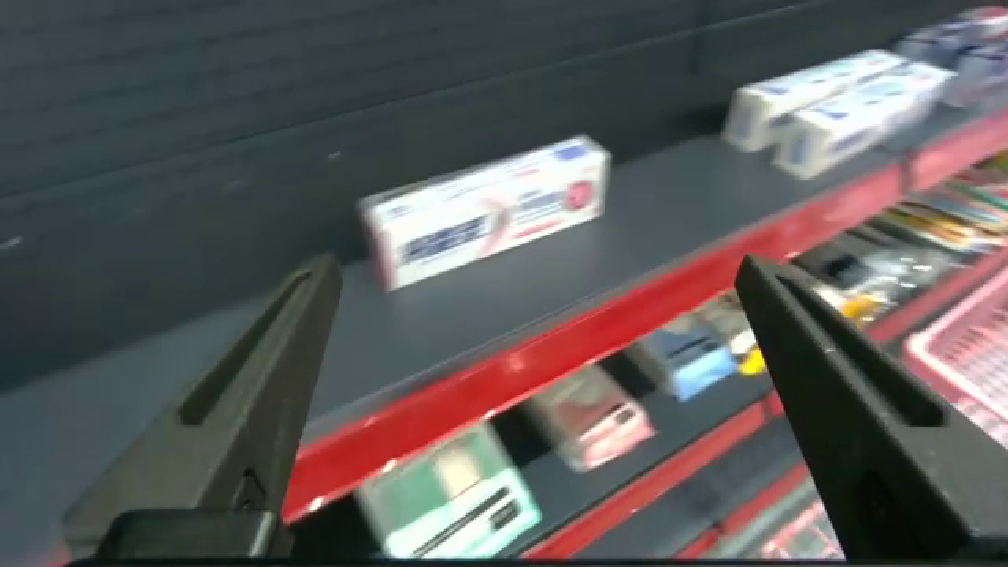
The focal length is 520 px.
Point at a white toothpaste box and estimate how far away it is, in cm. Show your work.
Location: (463, 214)
Opposite edges: (372, 245), (607, 173)
Apparent size = sqrt((607 - 372)^2 + (245 - 173)^2) = 246 px
True size ≈ 19.2 cm
Distance from the camera = focal length * true size / apparent size = 520 * 19.2 / 246 = 40.6 cm
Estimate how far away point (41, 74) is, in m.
0.383
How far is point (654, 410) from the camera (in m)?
0.790
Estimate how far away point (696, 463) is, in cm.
76.8
